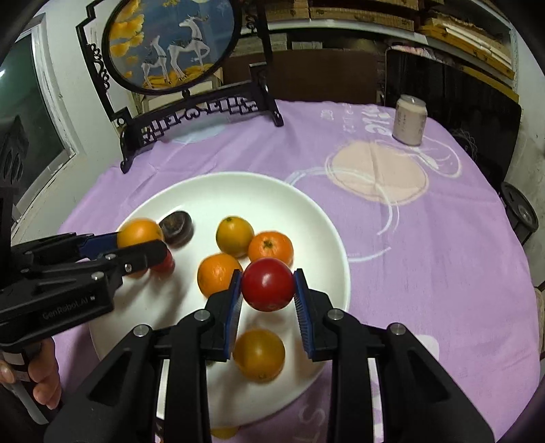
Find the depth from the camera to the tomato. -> 10.2 centimeters
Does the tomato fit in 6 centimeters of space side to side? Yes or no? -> Yes
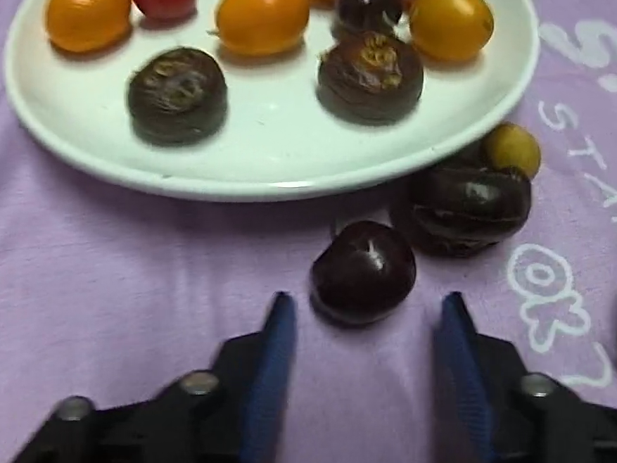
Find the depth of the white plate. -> 14.9 centimeters
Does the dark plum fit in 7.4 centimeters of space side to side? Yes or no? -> Yes
